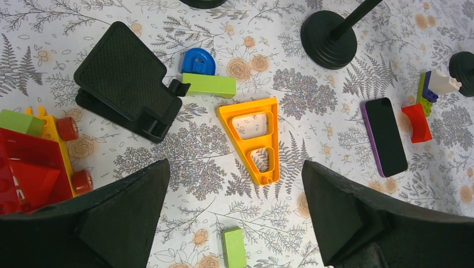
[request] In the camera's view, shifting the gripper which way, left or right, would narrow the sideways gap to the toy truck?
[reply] Left
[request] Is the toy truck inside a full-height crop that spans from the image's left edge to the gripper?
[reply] Yes
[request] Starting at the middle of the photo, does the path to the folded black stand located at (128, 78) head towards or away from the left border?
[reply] Towards
